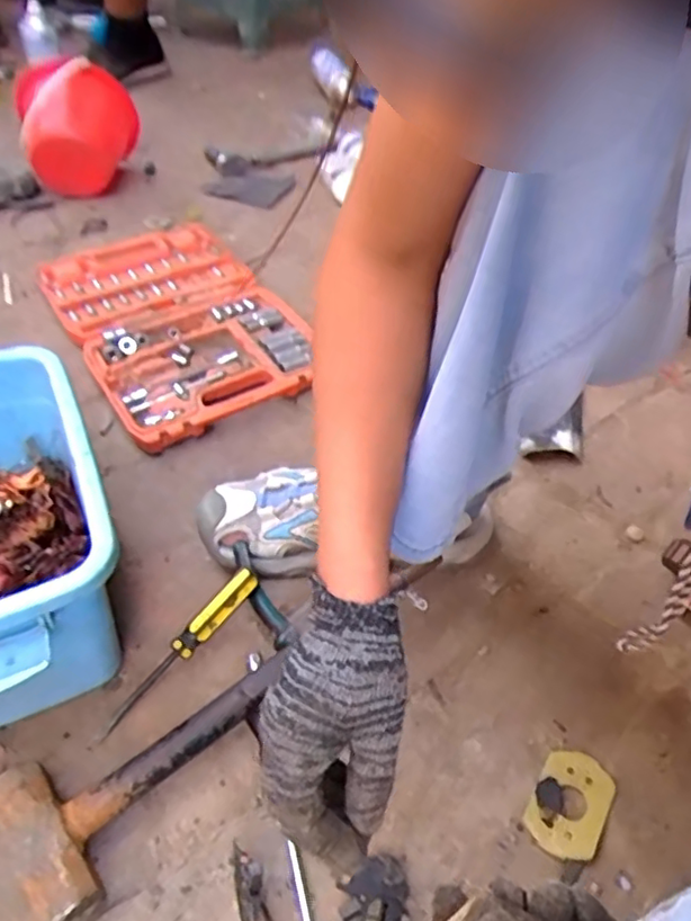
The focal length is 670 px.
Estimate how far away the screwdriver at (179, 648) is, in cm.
52.3
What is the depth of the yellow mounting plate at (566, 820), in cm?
47.7
